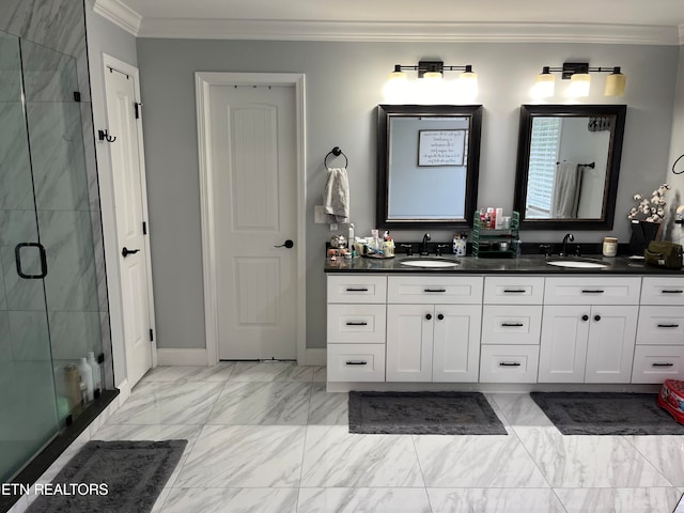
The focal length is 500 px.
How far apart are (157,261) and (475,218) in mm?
2317

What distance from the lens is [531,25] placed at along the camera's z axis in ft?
10.9

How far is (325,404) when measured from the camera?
3.19 metres

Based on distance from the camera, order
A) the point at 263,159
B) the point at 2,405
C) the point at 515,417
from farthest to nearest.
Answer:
the point at 263,159 → the point at 515,417 → the point at 2,405

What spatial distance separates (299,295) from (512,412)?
64.7 inches

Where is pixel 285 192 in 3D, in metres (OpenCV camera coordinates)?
(-0.41, -0.46, 3.63)

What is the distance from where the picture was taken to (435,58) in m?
3.43

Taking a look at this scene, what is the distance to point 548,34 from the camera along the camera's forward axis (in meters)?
3.38

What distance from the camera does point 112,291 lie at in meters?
3.02

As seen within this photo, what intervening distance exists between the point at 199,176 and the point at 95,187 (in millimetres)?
808

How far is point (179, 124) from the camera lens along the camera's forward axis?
346 centimetres

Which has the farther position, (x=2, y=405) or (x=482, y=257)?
(x=482, y=257)

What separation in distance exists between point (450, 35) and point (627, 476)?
2.83 meters

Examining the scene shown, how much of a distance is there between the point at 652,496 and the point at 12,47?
3.69 metres

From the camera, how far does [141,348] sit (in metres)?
3.51

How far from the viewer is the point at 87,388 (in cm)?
286

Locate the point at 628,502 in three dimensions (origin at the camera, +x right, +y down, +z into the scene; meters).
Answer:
(1.32, 1.13, 2.29)

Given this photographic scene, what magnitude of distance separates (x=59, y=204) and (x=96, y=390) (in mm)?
1100

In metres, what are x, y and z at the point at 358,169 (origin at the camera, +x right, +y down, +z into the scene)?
(0.12, -0.62, 3.55)

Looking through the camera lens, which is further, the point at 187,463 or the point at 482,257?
the point at 482,257

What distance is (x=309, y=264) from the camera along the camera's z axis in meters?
3.66

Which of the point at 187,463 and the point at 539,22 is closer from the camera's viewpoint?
the point at 187,463

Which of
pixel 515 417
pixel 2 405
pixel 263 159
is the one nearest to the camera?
pixel 2 405
